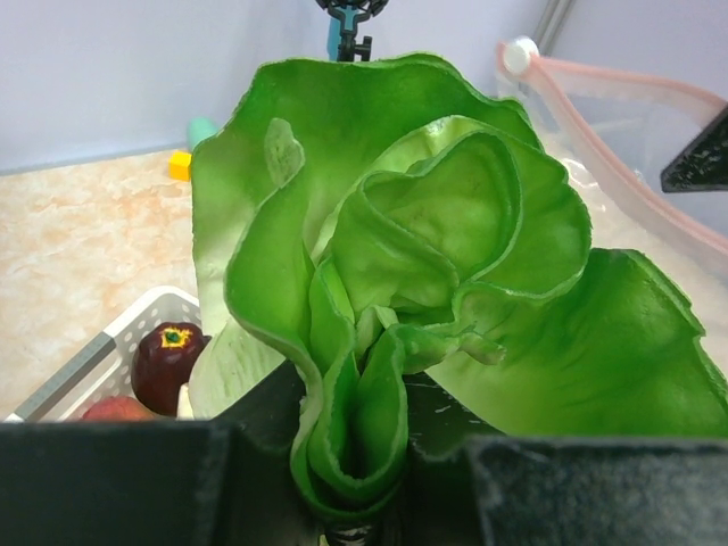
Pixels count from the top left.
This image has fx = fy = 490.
From where the picture was taken, the point at (635, 419) is about 116 millimeters away.
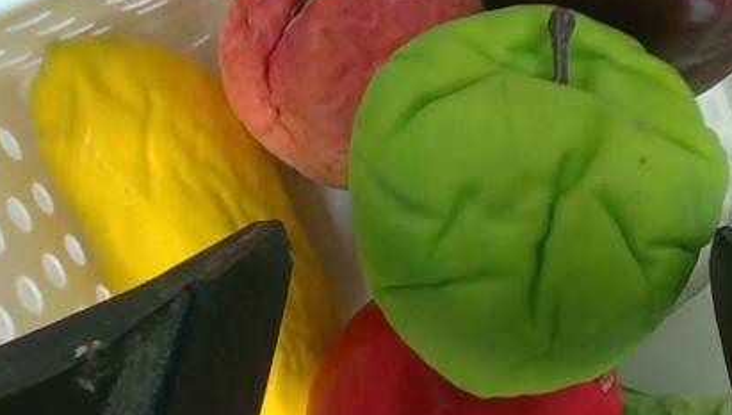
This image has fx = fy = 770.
From where the picture was taken, the point at (622, 20) is about 151 millimeters away.
